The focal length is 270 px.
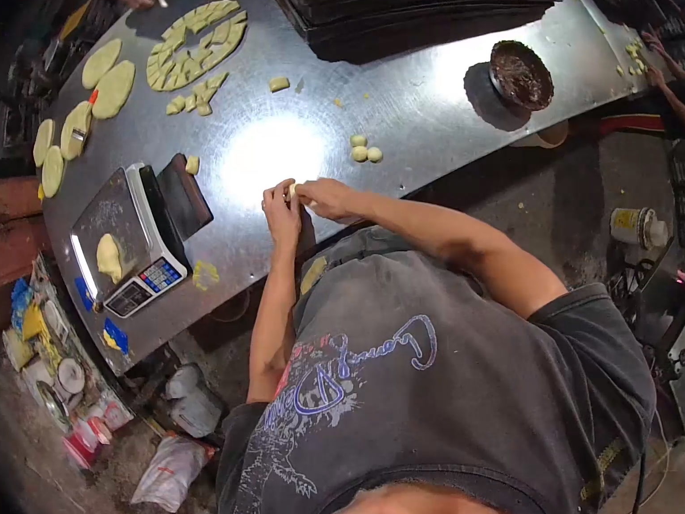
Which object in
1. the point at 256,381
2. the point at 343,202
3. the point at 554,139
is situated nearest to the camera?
the point at 256,381

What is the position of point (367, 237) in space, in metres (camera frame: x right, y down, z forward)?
(0.042, -0.033, 0.467)

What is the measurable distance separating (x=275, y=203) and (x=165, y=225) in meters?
0.346

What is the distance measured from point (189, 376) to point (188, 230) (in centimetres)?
120.9

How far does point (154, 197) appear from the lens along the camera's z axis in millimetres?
603

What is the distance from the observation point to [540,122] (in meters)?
0.560

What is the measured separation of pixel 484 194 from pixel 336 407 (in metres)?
1.557

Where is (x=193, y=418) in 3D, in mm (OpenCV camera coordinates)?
(-958, 979, 1298)

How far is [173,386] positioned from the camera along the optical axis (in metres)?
1.271

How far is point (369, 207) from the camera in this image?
449mm

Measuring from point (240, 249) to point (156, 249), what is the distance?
0.217m

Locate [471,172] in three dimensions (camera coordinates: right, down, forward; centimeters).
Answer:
(73.0, -49.5, 139.1)

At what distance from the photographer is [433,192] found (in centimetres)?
143.8

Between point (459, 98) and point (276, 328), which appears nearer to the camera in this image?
point (276, 328)

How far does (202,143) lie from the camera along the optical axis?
0.583m

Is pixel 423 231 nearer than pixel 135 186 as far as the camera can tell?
Yes

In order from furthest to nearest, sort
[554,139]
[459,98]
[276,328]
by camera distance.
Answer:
1. [554,139]
2. [459,98]
3. [276,328]

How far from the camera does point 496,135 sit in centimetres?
57.0

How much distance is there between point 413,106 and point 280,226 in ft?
1.349

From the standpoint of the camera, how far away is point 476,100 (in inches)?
21.58

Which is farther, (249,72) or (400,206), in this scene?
(249,72)

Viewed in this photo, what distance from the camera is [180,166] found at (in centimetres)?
58.4

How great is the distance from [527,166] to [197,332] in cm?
239.2
